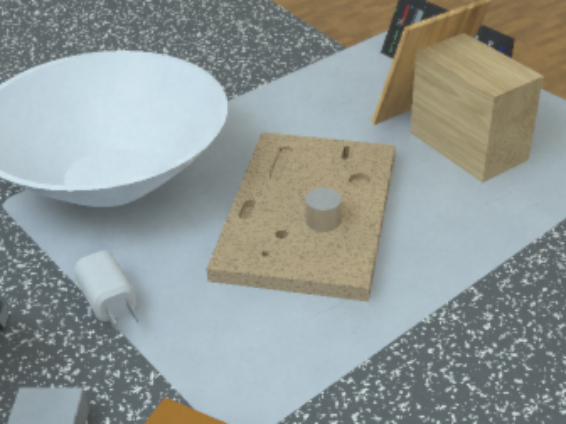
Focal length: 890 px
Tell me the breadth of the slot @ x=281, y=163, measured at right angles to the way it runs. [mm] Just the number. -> 10
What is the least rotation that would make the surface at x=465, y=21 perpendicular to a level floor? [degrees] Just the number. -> 18
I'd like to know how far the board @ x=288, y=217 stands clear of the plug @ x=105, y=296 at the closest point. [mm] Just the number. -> 46
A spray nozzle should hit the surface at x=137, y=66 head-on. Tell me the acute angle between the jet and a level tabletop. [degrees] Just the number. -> 37
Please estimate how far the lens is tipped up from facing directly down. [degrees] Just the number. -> 51
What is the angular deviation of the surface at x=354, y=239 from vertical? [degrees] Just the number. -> 90
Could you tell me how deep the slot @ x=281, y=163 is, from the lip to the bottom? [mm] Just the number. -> 3
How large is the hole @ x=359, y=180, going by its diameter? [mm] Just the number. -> 15
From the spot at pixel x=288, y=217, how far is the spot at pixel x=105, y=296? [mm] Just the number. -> 133
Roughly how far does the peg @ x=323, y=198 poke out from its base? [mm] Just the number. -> 18
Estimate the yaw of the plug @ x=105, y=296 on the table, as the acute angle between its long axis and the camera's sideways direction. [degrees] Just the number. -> 61
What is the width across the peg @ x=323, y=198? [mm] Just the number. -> 23
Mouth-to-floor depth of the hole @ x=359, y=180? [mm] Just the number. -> 5
